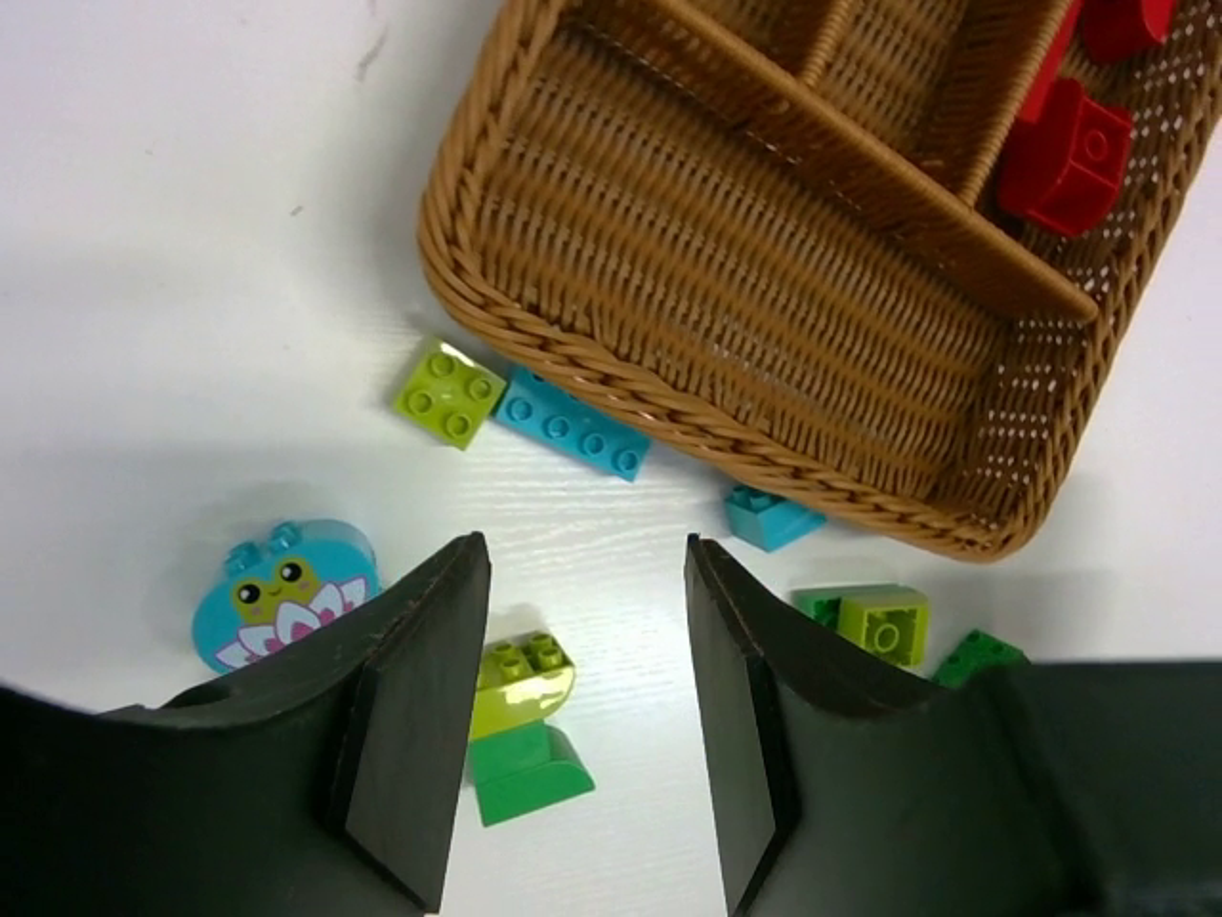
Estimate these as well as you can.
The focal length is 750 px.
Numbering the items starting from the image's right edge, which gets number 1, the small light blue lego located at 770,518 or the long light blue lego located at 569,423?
the small light blue lego
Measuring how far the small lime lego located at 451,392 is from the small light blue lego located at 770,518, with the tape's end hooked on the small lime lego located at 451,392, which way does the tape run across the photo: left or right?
right
